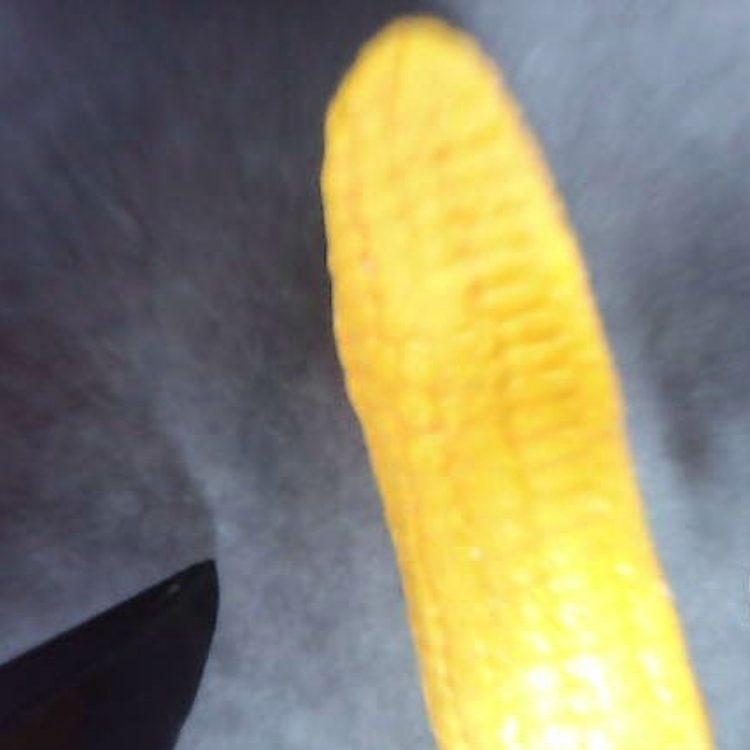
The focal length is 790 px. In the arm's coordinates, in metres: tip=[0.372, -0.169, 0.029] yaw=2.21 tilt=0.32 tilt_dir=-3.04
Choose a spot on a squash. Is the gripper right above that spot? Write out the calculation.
Squash: pixel (502, 474)
Where the gripper would land: (487, 583)
Offset right in the picture ≈ -0.002 m
Offset up in the picture ≈ 0.021 m
Picture right, in the arm's axes = (cos(yaw), sin(yaw)) = (cos(2.21), sin(2.21)) = (-0.597, 0.803)
Picture up, in the arm's axes = (-sin(yaw), cos(yaw)) = (-0.803, -0.597)
Move = offset right × picture right + offset up × picture up = -0.002 × (-0.597, 0.803) + 0.021 × (-0.803, -0.597) = (-0.016, -0.014) m
New position = tip + move = (0.372, -0.169) + (-0.016, -0.014) = (0.356, -0.183) m
Length of the move = √((-0.016)² + (-0.014)²) = 0.021 m
Lined up (within 0.02 m)? 0.021 ≥ 0.02, so no
